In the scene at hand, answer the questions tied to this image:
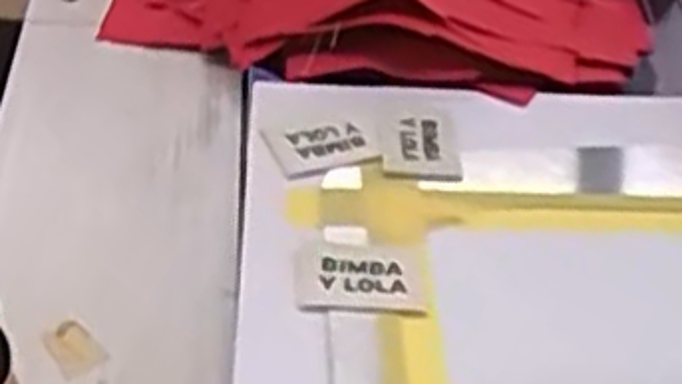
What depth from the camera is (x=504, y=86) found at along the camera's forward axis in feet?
1.90

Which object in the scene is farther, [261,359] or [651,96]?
[651,96]

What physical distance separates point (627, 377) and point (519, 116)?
6.10 inches

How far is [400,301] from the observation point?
0.47 meters

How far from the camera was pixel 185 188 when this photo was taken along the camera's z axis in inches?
21.11

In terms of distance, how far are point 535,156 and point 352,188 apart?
0.09 meters

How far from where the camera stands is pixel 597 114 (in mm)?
586

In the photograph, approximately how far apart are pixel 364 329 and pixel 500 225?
0.279 ft

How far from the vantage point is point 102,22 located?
0.64 m

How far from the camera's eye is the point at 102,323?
1.555 feet

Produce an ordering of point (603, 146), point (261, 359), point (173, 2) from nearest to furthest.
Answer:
point (261, 359)
point (603, 146)
point (173, 2)

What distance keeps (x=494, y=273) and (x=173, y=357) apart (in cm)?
12.9

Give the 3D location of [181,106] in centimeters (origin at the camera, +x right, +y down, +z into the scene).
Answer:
(-7.6, -4.1, 58.4)

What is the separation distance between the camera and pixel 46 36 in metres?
0.62

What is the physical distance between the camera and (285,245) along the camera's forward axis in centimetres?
49.0

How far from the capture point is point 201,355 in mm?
458

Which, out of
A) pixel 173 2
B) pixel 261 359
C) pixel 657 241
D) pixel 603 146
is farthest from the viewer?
pixel 173 2

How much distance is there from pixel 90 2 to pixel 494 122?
0.754 feet

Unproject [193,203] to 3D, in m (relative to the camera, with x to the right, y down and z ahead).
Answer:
(-0.063, 0.005, 0.527)

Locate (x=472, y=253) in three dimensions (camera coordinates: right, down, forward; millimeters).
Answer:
(52, 25, 492)

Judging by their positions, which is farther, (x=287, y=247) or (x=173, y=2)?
(x=173, y=2)

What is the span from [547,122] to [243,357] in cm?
20.3

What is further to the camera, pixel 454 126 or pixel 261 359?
pixel 454 126
